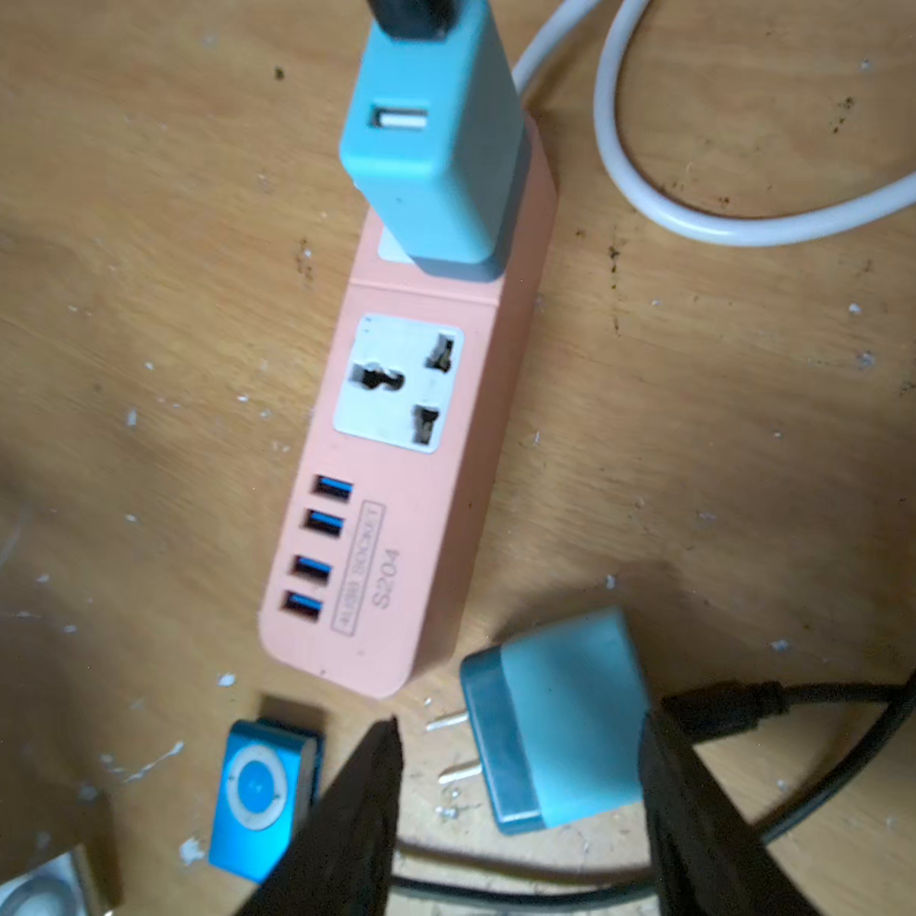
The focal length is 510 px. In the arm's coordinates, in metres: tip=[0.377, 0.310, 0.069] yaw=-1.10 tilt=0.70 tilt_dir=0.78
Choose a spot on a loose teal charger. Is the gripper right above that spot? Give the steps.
Loose teal charger: pixel (558, 714)
Spot straight below the gripper: (541, 704)
Gap right in the picture ≈ 0.004 m
Gap up in the picture ≈ -0.002 m
Picture right, in the arm's axes = (cos(yaw), sin(yaw)) = (cos(-1.10), sin(-1.10)) = (0.454, -0.891)
Picture up, in the arm's axes = (-sin(yaw), cos(yaw)) = (0.891, 0.454)
Move = gap right · picture right + gap up · picture up = 0.004 · (0.454, -0.891) + (-0.002) · (0.891, 0.454) = (0.000, -0.004) m
Goal = tip + move = (0.377, 0.310) + (0.000, -0.004) = (0.377, 0.306) m
Distance to move = √(0.000² + (-0.004)²) = 0.004 m
Lined up (within 0.02 m)? 0.004 < 0.02, so yes
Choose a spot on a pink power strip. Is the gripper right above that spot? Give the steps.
Pink power strip: pixel (422, 507)
Spot straight below the gripper: (541, 704)
Gap right in the picture ≈ -0.031 m
Gap up in the picture ≈ 0.045 m
Picture right, in the arm's axes = (cos(yaw), sin(yaw)) = (cos(-1.10), sin(-1.10)) = (0.454, -0.891)
Picture up, in the arm's axes = (-sin(yaw), cos(yaw)) = (0.891, 0.454)
Move = gap right · picture right + gap up · picture up = -0.031 · (0.454, -0.891) + 0.045 · (0.891, 0.454) = (0.026, 0.048) m
Goal = tip + move = (0.377, 0.310) + (0.026, 0.048) = (0.403, 0.358) m
Distance to move = √(0.026² + 0.048²) = 0.055 m
Lined up (within 0.02 m)? 0.055 ≥ 0.02, so no
